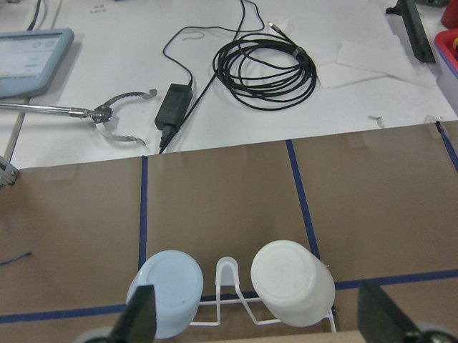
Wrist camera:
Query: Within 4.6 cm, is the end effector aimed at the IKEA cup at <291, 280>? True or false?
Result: false
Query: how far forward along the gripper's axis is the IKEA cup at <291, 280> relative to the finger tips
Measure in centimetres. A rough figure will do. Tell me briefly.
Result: Roughly 12 cm ahead of the tips.
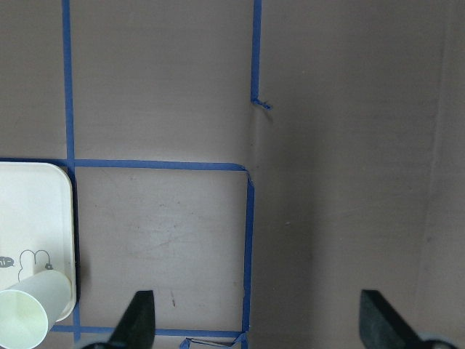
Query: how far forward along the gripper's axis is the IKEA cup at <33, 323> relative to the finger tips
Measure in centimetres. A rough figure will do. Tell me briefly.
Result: Roughly 25 cm ahead of the tips.
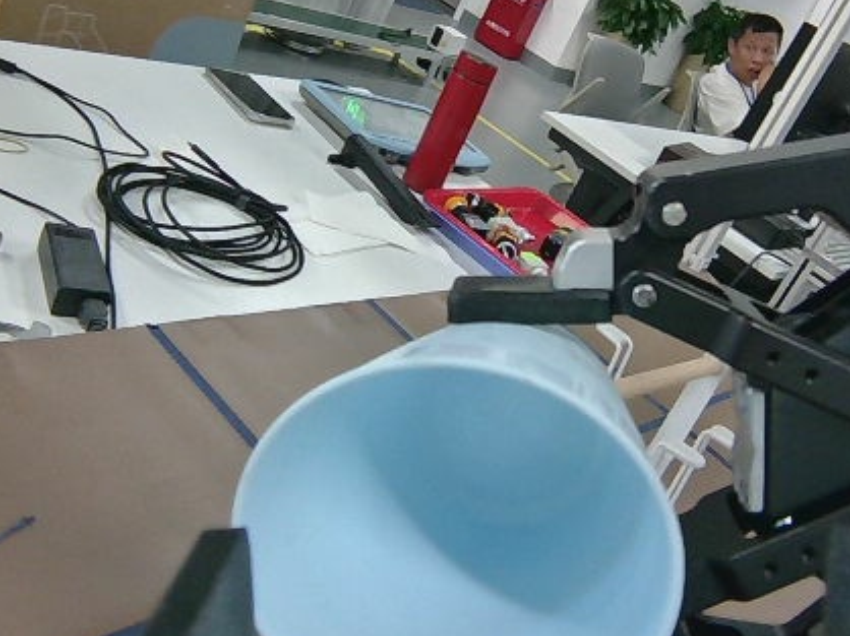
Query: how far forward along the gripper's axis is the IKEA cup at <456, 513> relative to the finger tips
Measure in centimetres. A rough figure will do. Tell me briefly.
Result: Roughly 9 cm ahead of the tips.
